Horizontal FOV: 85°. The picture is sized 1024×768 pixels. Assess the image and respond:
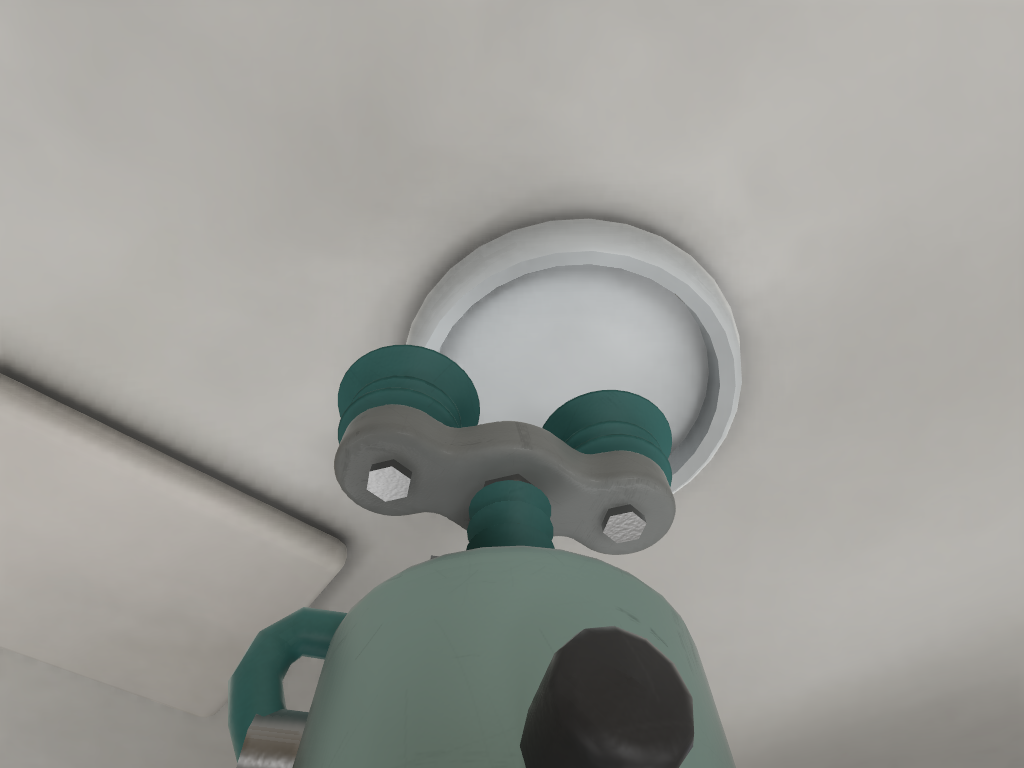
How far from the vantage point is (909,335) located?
0.219m

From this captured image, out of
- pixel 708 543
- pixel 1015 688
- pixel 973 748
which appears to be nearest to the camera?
pixel 708 543

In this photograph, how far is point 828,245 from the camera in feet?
0.658

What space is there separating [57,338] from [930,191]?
324 mm

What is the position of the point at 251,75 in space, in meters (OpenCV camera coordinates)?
(-0.081, -0.095, 0.172)

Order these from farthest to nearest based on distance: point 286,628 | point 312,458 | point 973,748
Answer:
point 973,748
point 312,458
point 286,628

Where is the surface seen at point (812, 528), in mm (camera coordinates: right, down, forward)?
(145, 70, 269)

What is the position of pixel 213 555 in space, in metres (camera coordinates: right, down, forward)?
(-0.134, 0.077, 0.250)

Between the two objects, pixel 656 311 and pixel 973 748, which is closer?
pixel 656 311

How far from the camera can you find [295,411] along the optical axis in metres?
0.233

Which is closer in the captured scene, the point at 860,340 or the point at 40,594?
the point at 860,340

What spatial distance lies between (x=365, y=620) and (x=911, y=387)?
0.812 ft

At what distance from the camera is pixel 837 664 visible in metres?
0.323

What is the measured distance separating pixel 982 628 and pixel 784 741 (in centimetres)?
13.9

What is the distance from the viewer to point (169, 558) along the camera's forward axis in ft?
0.821

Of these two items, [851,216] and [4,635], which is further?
[4,635]

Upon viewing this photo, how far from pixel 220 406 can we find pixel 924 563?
34.4 cm

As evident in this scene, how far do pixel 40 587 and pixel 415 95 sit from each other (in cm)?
27.7

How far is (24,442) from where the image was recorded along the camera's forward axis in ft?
0.715

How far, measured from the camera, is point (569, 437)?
0.414 feet

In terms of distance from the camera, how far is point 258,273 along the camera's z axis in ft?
0.668

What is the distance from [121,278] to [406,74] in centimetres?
12.8

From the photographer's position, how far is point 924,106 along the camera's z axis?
17.8cm
